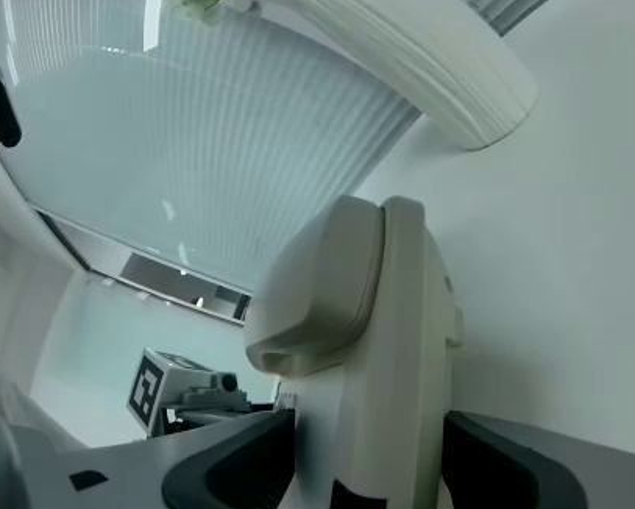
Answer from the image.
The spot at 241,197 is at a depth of 62.4 cm.
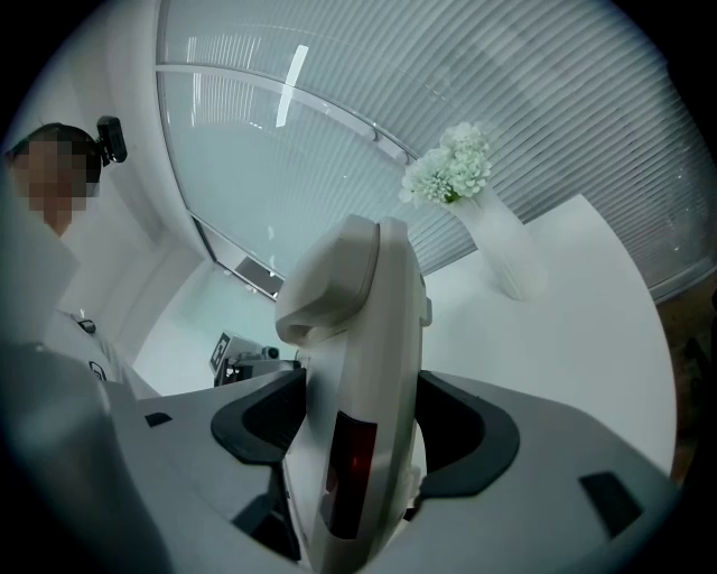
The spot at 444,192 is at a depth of 14.7 cm.
